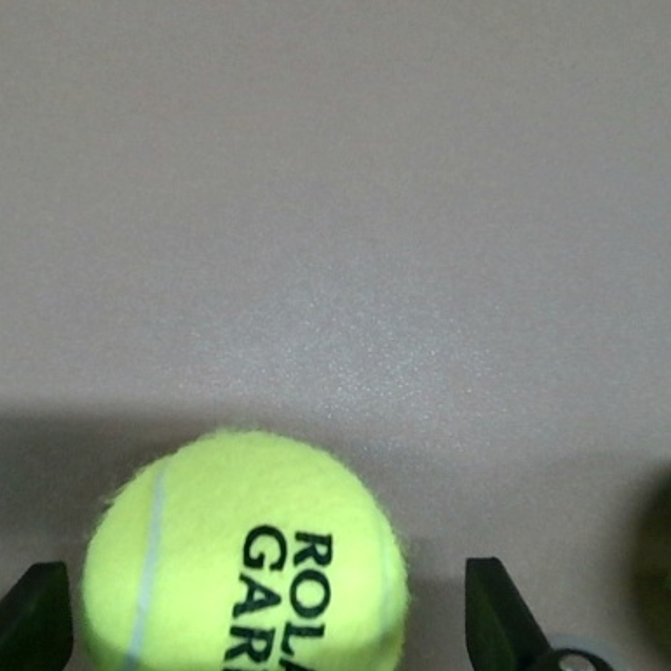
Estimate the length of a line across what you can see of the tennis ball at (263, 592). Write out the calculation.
Actual size ~ 6.4 cm
Edge pixels: (81, 592), (406, 592)
Size in the image = 406 - 81 = 325 px
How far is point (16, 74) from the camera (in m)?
0.184
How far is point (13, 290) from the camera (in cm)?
17.7
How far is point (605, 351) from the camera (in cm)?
19.7
